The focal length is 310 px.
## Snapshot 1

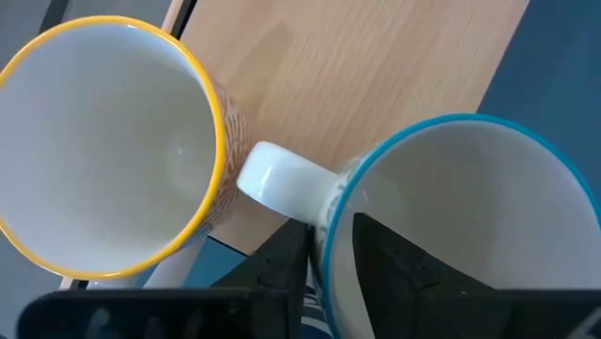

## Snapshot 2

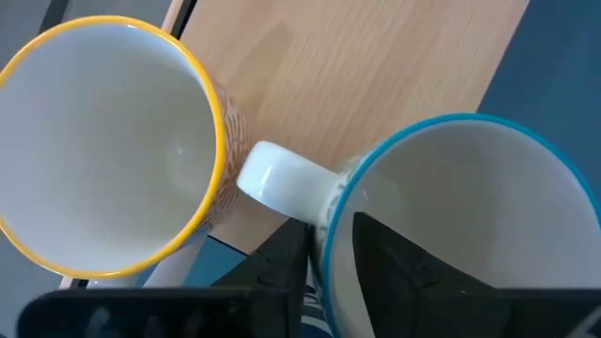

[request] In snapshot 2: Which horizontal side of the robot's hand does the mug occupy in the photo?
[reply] right
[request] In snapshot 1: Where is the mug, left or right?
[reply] right
